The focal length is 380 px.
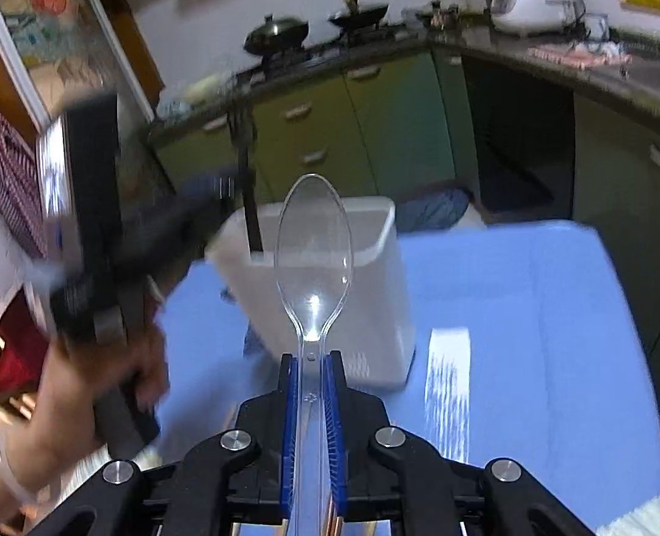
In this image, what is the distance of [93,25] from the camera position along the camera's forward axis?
3.833 ft

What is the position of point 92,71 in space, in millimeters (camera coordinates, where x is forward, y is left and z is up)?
(1139, 938, 803)

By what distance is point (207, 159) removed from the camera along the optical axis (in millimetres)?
1556

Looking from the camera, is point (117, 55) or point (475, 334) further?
point (117, 55)

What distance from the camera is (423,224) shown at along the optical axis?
1725 mm

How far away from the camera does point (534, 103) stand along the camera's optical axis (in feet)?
2.722

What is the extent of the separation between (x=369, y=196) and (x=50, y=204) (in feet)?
5.589

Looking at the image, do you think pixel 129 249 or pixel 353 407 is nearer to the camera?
pixel 353 407

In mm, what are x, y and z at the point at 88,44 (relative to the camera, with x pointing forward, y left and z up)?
(1124, 985, 948)

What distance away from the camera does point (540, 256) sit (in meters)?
0.391

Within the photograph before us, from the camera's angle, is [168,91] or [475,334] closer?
[475,334]

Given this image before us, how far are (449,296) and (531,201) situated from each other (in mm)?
911

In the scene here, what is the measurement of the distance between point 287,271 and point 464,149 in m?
1.595

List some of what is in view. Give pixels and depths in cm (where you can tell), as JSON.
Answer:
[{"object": "blue tablecloth", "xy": [521, 301], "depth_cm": 35.5}, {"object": "clear plastic spoon", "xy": [314, 252]}]

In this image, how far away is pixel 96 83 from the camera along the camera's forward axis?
1165 mm

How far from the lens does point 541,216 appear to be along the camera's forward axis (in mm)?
1054

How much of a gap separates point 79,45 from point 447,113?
160.3cm

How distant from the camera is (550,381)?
279mm
